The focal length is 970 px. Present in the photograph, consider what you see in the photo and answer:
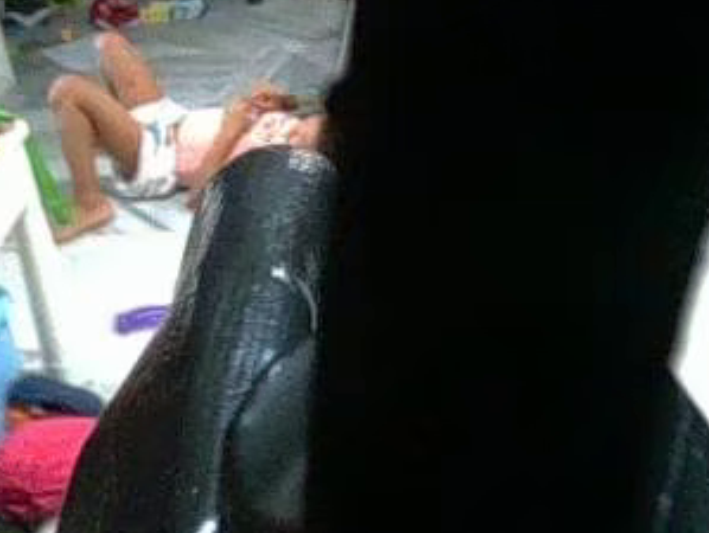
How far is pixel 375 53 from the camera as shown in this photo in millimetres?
49

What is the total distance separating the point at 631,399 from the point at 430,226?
1.5 cm

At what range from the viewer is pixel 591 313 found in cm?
5.3

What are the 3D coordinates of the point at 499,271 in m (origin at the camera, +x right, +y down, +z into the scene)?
(0.008, 0.000, 0.052)

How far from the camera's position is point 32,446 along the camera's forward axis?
1.153m

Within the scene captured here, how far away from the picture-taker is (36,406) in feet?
4.124

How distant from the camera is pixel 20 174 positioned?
3.819 ft

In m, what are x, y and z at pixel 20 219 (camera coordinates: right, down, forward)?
(-0.424, -0.060, 1.189)

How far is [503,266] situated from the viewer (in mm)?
52

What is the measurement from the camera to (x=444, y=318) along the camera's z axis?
0.053m

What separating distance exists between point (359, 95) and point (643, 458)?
0.027 metres

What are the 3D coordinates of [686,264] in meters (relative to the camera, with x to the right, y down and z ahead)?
(0.018, 0.000, 0.053)

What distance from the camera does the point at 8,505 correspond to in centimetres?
111.9

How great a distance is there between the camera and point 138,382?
77mm
